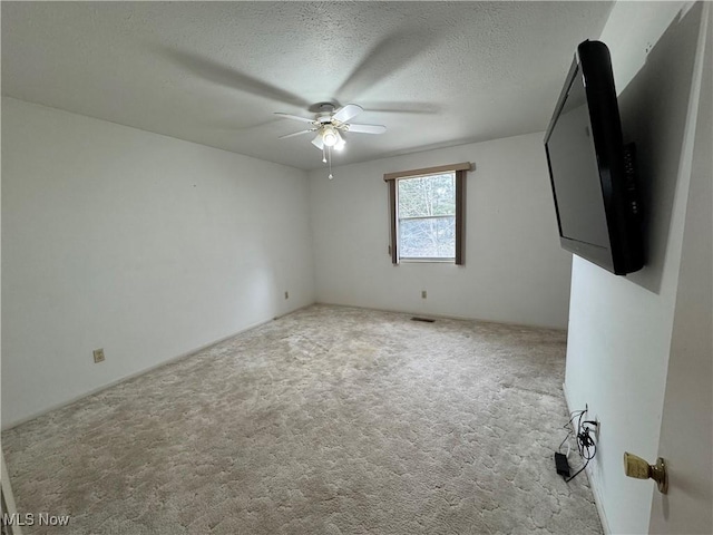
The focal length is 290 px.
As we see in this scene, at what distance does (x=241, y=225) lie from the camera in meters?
3.73

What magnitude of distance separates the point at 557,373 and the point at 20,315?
4.17m

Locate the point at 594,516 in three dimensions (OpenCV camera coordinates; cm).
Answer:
(105, 110, 127)

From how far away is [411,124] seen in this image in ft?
9.32

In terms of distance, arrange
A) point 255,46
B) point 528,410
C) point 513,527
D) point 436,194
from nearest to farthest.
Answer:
point 513,527 → point 255,46 → point 528,410 → point 436,194

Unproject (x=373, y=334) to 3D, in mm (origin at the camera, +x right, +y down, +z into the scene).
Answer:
(210, 818, 3504)

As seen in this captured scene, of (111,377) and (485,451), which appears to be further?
(111,377)

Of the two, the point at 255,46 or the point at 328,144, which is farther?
the point at 328,144

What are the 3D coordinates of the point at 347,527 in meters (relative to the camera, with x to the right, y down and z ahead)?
(-0.04, 1.15, 1.27)

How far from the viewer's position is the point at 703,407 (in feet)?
1.54

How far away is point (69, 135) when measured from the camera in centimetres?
227

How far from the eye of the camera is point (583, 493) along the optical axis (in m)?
1.38

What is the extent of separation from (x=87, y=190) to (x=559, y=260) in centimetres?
468

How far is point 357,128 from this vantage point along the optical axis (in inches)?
93.7

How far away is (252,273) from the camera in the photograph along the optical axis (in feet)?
12.8

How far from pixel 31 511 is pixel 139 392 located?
107 centimetres

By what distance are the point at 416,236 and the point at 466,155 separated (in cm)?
122

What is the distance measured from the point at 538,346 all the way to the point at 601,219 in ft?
8.39

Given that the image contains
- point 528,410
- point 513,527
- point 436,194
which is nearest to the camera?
point 513,527

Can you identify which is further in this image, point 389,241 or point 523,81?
point 389,241

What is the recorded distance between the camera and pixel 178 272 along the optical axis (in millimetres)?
3072

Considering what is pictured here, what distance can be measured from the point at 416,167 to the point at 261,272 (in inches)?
102

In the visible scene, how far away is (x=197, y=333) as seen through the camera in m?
3.25
